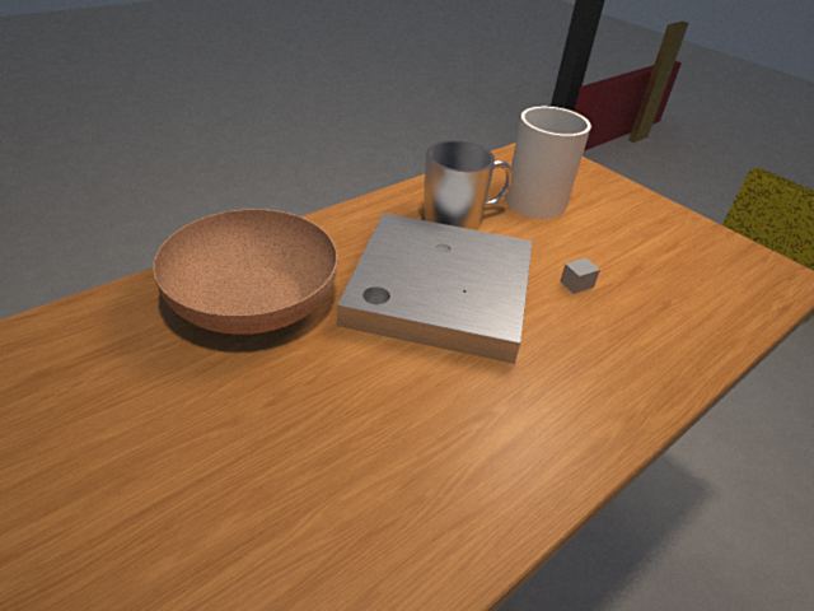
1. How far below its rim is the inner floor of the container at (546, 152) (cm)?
Roughly 13 cm.
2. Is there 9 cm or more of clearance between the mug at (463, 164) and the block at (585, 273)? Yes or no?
Yes.
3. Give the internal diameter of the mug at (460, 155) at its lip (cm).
Roughly 8 cm.
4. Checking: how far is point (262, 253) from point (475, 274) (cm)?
Roughly 27 cm.
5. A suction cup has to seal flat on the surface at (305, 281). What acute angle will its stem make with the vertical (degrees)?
Roughly 28 degrees.
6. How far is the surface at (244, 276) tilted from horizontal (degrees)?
Roughly 0 degrees.
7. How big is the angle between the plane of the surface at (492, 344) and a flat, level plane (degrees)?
Roughly 89 degrees.
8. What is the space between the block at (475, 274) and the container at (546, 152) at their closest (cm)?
Roughly 11 cm.
